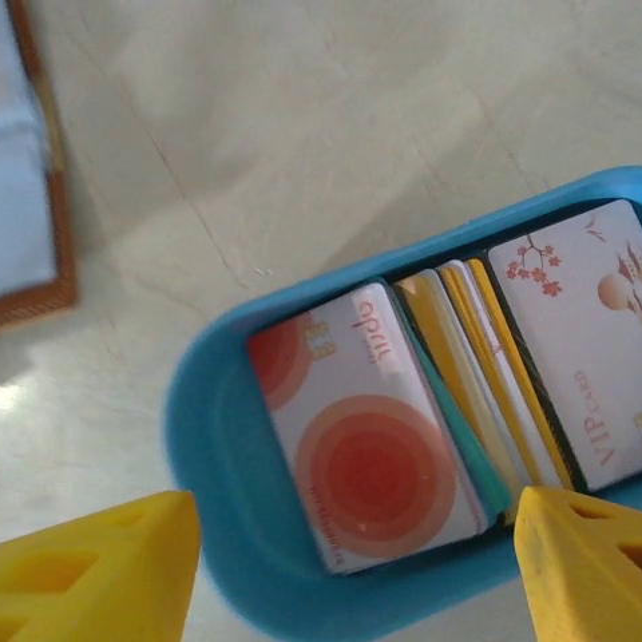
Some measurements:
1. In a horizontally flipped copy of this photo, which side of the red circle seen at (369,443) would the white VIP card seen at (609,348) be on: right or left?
left
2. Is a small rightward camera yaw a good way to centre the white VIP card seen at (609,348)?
yes
